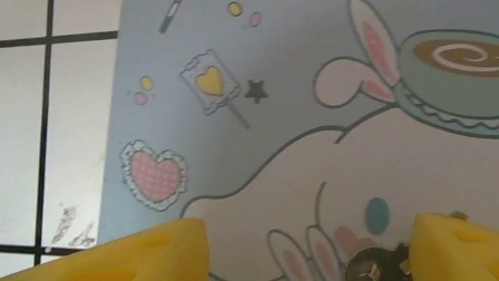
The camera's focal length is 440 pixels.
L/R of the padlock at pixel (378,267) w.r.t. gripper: right
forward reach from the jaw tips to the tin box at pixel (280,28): 0.034 meters
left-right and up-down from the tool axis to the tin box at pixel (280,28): 0.007 meters left and 0.035 meters up
